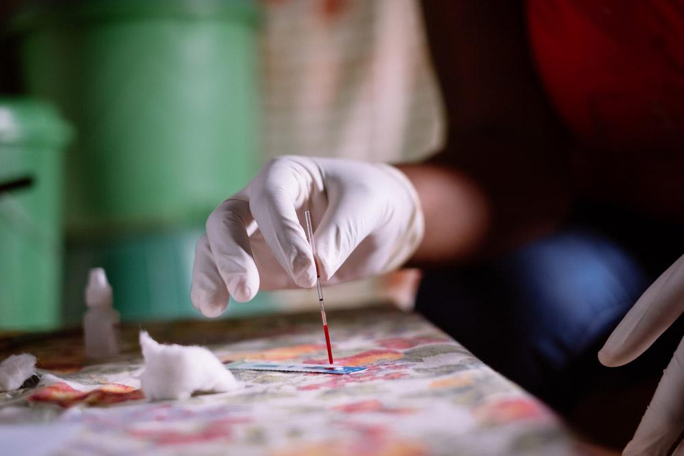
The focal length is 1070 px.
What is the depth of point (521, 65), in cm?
84.0
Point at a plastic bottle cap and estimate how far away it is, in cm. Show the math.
Position in the image: (98, 288)
Edge pixels: (96, 267), (98, 305)
Size in the image = √((98 − 96)² + (305 − 267)²) = 38 px
Actual size ≈ 2.3 cm
Depth = focal length × actual size ÷ size in the image = 1070 × 2.3 ÷ 38 = 64.8 cm
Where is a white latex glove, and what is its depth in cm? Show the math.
Position in the image: (278, 238)
Edge pixels: (194, 264), (416, 195)
Size in the image = √((416 − 194)² + (264 − 195)²) = 232 px
Actual size ≈ 13.2 cm
Depth = focal length × actual size ÷ size in the image = 1070 × 13.2 ÷ 232 = 60.9 cm
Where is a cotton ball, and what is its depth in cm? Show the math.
Position in the image: (181, 370)
Edge pixels: (145, 364), (239, 383)
Size in the image = √((239 − 145)² + (383 − 364)²) = 96 px
Actual size ≈ 4.4 cm
Depth = focal length × actual size ÷ size in the image = 1070 × 4.4 ÷ 96 = 49.0 cm
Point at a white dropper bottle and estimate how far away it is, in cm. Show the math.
Position in the image: (100, 317)
Edge pixels: (97, 267), (103, 357)
Size in the image = √((103 − 97)² + (357 − 267)²) = 90 px
Actual size ≈ 5.3 cm
Depth = focal length × actual size ÷ size in the image = 1070 × 5.3 ÷ 90 = 63.0 cm
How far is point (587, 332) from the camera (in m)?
0.676
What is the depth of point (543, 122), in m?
0.825
